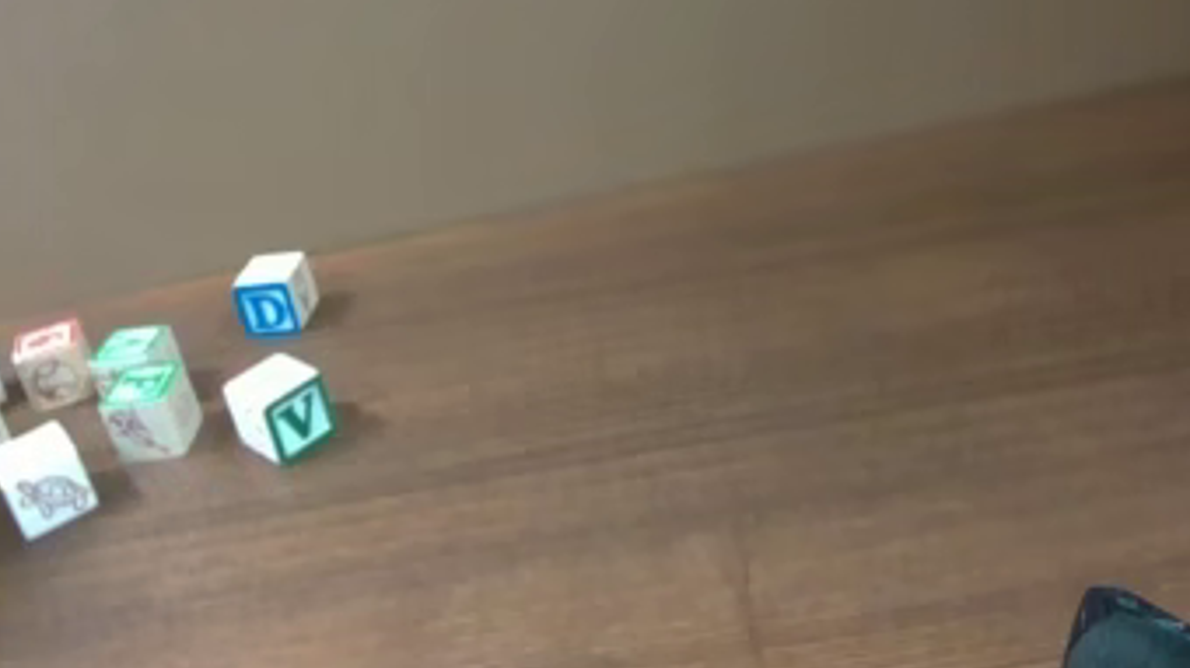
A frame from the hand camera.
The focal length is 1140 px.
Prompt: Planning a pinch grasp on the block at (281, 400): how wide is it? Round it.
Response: Approximately 4 cm.

